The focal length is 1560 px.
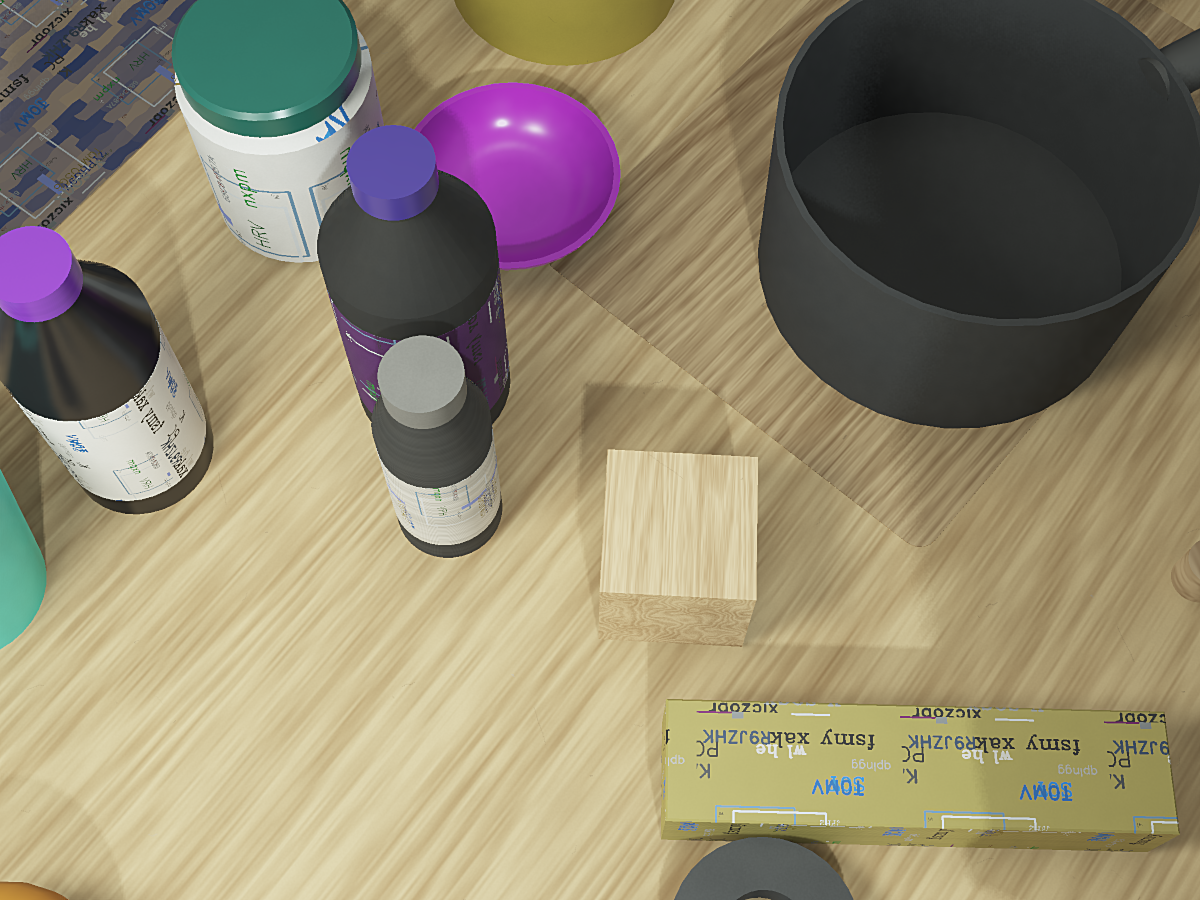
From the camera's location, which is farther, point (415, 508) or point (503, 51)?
point (503, 51)

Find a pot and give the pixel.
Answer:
[974, 199]

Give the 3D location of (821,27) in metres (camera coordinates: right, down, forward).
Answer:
(0.090, -0.172, 0.635)

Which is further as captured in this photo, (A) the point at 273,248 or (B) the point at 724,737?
(A) the point at 273,248

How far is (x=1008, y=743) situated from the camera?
572 mm

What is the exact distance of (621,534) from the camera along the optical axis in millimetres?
583

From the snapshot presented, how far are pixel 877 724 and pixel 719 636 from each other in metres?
0.074

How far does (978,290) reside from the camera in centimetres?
68.9

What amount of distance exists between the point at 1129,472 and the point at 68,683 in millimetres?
445

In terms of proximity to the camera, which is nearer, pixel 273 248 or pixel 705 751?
pixel 705 751

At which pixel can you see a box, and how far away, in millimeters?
(917, 775), 567 millimeters

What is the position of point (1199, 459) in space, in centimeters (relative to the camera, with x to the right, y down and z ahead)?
(25.5, 0.4, 66.1)

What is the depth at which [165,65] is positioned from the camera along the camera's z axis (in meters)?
1.718

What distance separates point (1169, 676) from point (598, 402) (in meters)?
0.258

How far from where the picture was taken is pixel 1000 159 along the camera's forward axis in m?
0.718

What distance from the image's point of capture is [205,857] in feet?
1.936

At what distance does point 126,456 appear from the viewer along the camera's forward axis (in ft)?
1.963

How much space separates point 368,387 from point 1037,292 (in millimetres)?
297

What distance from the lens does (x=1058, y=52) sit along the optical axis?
671 millimetres
